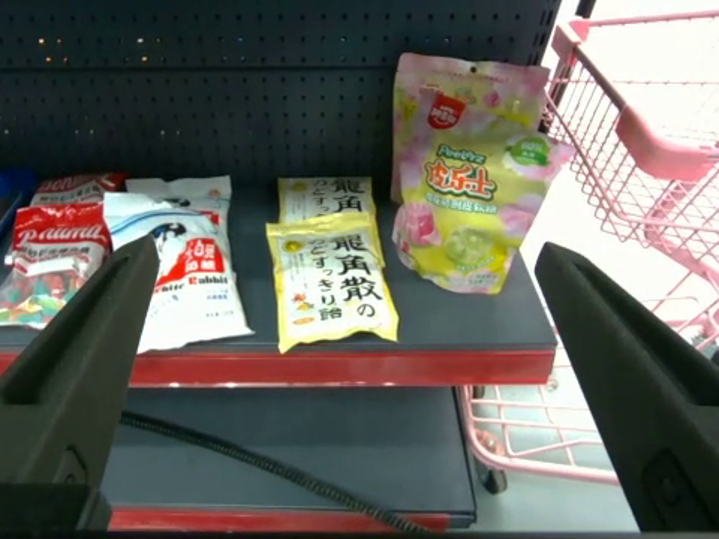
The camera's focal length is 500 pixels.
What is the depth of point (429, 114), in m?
0.521
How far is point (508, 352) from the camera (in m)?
0.519
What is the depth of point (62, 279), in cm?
55.1
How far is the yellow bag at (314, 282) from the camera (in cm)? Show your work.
Actual size ≈ 12.1 cm
Endpoints: (275, 287), (382, 275)
Size in pixels = √((382 − 275)² + (287 − 275)²) = 108 px
Distance from the camera = focal length × actual size / size in pixels = 500 × 12.1 / 108 = 56.0 cm
